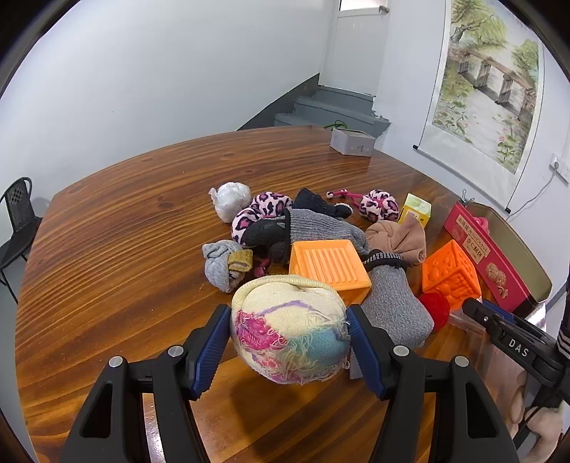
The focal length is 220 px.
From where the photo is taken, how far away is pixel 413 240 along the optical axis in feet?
0.604

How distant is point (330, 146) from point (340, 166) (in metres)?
0.150

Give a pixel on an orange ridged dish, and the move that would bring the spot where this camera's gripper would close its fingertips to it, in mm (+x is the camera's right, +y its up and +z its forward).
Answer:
[328,264], offset (32, 24, 40)

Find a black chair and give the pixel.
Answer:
(17,213)

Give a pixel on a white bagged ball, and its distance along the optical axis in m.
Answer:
[231,199], 0.261 m

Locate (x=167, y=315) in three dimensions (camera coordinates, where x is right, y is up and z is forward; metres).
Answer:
(-0.112, -0.060, 0.177)

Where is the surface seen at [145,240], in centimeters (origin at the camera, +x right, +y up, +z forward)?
(-18.6, 1.3, 24.2)

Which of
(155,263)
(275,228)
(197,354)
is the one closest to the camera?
(197,354)

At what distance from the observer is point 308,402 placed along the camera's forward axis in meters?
0.137

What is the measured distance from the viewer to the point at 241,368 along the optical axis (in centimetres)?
15.3

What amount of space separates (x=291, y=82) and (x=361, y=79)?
651mm

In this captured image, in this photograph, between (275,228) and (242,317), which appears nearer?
(242,317)

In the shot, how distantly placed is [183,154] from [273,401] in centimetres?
54.1

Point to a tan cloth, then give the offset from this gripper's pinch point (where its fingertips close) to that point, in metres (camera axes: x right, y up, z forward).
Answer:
[399,234], offset (0.112, 0.051, 0.070)

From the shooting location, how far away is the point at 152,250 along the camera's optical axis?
0.232m

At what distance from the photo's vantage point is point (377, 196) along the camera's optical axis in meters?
0.305

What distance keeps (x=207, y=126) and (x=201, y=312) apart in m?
1.804

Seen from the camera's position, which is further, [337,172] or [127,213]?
[337,172]

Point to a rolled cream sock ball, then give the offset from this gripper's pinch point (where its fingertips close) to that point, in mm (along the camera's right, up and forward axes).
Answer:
(288, 331), offset (0, 1, -44)

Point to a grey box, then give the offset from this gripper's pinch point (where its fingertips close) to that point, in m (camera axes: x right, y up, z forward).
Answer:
(353, 142), offset (0.174, 0.324, 0.389)

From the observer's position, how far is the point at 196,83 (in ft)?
3.926

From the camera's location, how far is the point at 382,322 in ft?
0.502

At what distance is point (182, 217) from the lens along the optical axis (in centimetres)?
28.2
